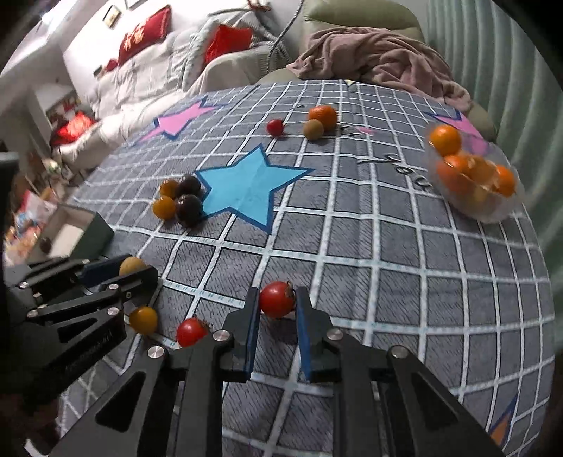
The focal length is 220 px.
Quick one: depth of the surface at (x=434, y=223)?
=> 14.9 cm, roughly.
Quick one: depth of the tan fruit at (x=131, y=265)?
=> 13.9 cm, roughly.
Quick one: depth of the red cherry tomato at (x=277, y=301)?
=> 10.5 cm, roughly.
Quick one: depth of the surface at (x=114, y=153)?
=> 36.5 cm, roughly.
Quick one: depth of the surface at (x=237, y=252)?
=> 16.1 cm, roughly.
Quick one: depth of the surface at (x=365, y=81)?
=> 60.8 cm, roughly.
